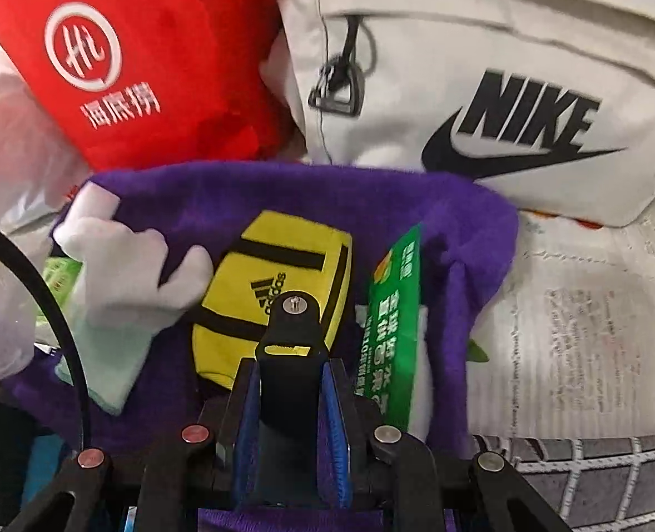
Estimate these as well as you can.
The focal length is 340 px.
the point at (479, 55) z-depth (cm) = 14.9
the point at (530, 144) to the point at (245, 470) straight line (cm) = 21.0
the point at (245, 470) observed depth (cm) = 7.1
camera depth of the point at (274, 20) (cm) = 22.3
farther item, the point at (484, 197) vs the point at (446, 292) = point at (484, 197)
